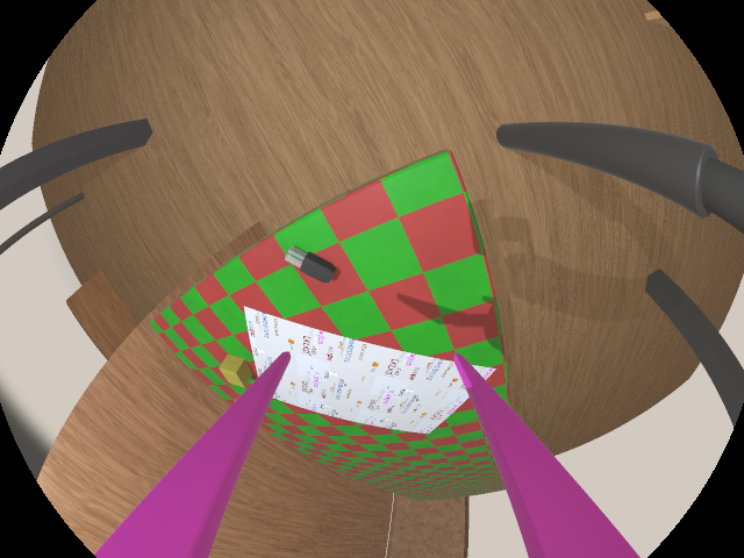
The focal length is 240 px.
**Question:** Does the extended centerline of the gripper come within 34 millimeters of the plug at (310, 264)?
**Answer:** No

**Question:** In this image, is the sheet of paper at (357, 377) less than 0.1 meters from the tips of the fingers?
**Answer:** No

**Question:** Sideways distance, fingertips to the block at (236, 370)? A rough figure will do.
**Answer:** To line the gripper up with the block at (236, 370), it needs to move 19 centimeters left.

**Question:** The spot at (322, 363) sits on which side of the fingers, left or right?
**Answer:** For alignment with the spot at (322, 363), the direction of travel is left.

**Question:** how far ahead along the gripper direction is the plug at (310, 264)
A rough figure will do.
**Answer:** The axial distance from the jaws to the plug at (310, 264) is 10 centimeters.

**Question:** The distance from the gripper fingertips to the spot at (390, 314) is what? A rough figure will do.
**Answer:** The gap between the jaw tips and the spot at (390, 314) is about 13 centimeters.

